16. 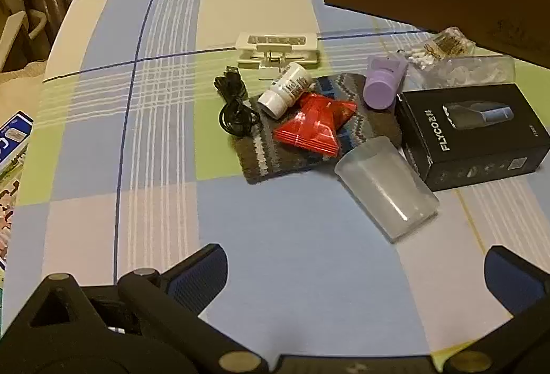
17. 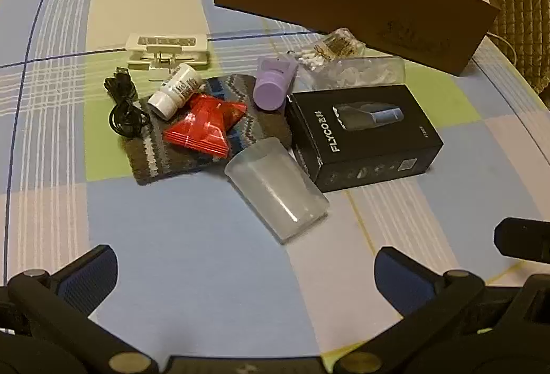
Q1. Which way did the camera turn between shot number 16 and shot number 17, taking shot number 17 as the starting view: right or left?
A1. left

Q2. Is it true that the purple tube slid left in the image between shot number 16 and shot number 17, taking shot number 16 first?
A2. yes

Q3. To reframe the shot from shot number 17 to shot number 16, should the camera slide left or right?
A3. left

